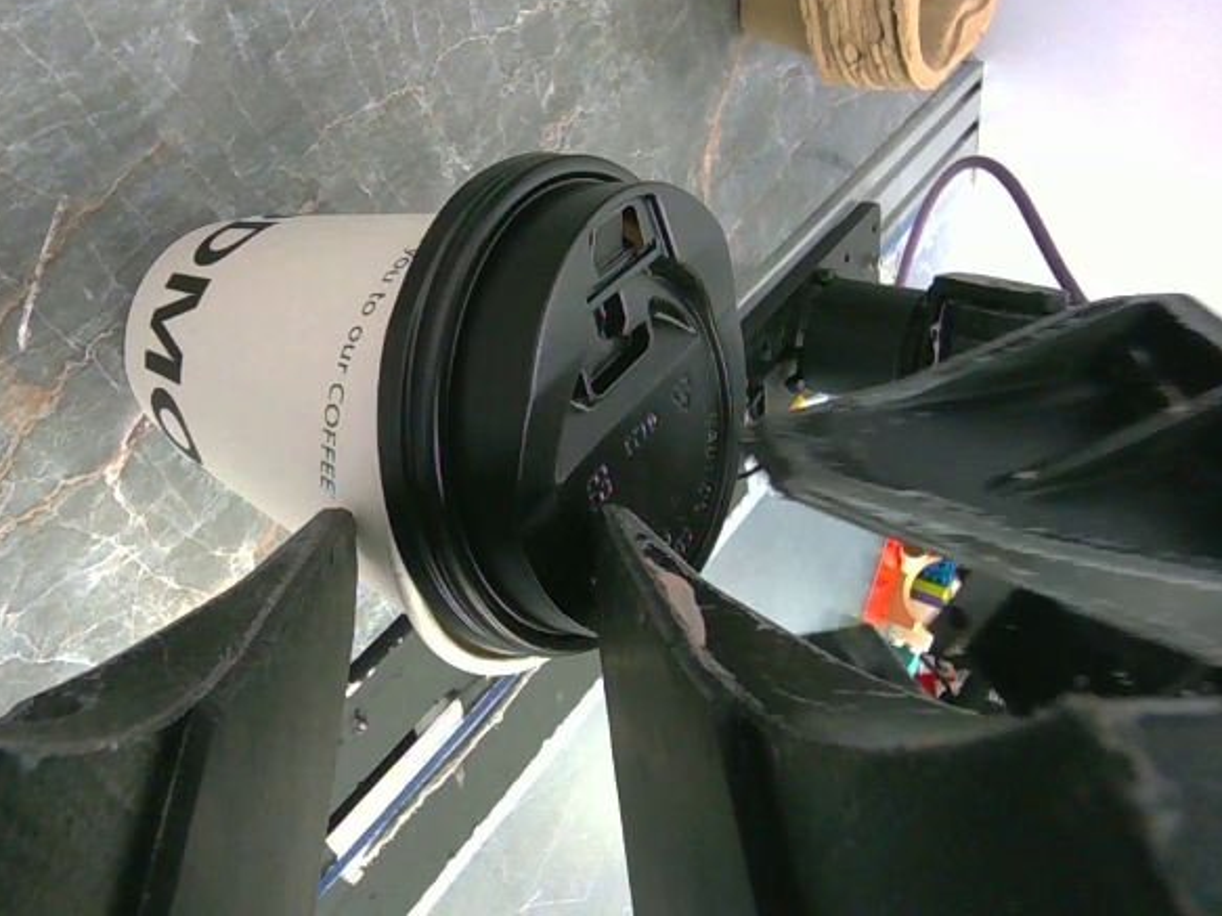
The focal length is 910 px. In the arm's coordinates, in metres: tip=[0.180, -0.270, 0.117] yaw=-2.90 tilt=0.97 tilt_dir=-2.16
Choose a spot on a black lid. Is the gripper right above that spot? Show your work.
Black lid: at (558, 386)
Spot straight below the gripper: (472, 528)
Error right in the picture ~ 0.003 m
Error up in the picture ~ 0.026 m
Picture right, in the arm's axes = (cos(yaw), sin(yaw)) = (cos(-2.90), sin(-2.90)) = (-0.971, -0.239)
Picture up, in the arm's axes = (-sin(yaw), cos(yaw)) = (0.239, -0.971)
Move = error right * picture right + error up * picture up = 0.003 * (-0.971, -0.239) + 0.026 * (0.239, -0.971) = (0.003, -0.026) m
Target = tip + move = (0.180, -0.270) + (0.003, -0.026) = (0.183, -0.296) m
Length of the move = sqrt(0.003**2 + (-0.026)**2) = 0.026 m
Lined up (within 0.02 m)? 0.026 >= 0.02, so no
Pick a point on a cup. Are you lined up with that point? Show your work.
Cup: at (453, 372)
Spot straight below the gripper: (472, 528)
Error right in the picture ~ -0.006 m
Error up in the picture ~ 0.028 m
Picture right, in the arm's axes = (cos(yaw), sin(yaw)) = (cos(-2.90), sin(-2.90)) = (-0.971, -0.239)
Picture up, in the arm's axes = (-sin(yaw), cos(yaw)) = (0.239, -0.971)
Move = error right * picture right + error up * picture up = -0.006 * (-0.971, -0.239) + 0.028 * (0.239, -0.971) = (0.013, -0.026) m
Target = tip + move = (0.180, -0.270) + (0.013, -0.026) = (0.193, -0.296) m
Length of the move = sqrt(0.013**2 + (-0.026)**2) = 0.029 m
Lined up (within 0.02 m)? 0.029 >= 0.02, so no
